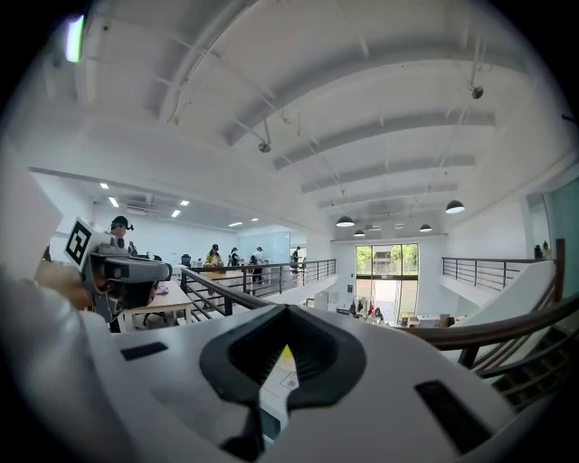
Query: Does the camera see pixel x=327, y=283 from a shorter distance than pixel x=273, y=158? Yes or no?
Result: No
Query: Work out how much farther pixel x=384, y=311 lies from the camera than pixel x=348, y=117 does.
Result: About 3.91 meters
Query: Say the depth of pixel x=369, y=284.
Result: About 6.65 meters
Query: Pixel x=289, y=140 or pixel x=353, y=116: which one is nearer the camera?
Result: Pixel x=353, y=116
